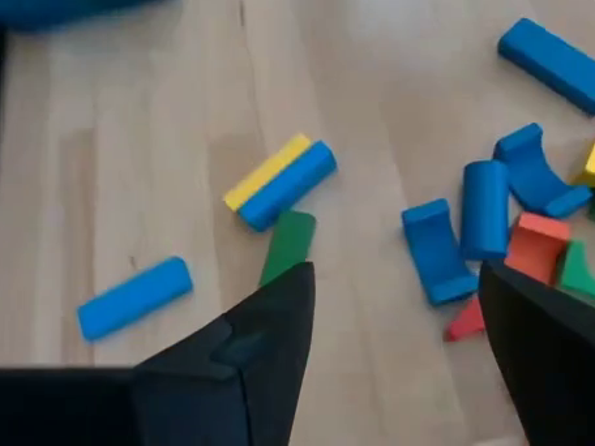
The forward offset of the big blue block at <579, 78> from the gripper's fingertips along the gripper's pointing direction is 22 centimeters.
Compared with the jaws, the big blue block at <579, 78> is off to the right.
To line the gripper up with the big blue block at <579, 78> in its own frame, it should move 15 centimeters to the right and 4 centimeters up.
